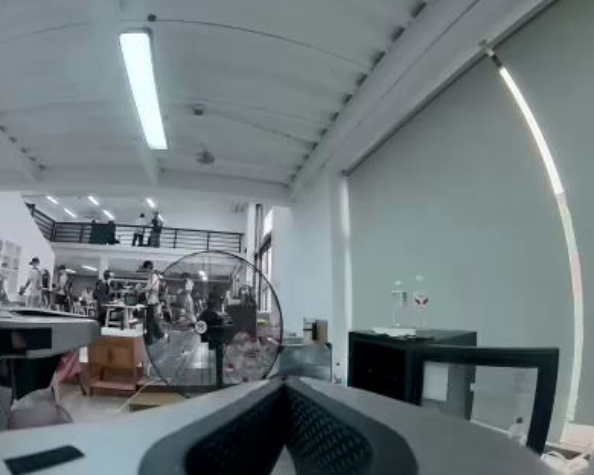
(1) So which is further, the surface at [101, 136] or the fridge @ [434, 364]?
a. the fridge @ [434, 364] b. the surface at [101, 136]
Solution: b
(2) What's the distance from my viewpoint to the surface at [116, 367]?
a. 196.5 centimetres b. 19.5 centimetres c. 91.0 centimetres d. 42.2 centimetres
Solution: a
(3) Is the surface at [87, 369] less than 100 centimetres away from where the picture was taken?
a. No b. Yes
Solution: a
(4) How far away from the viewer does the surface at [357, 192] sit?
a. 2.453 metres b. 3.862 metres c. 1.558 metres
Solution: a
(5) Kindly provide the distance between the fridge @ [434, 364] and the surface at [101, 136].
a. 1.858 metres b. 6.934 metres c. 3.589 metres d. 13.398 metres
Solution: c
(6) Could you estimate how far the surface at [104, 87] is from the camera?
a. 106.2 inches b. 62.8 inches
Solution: b
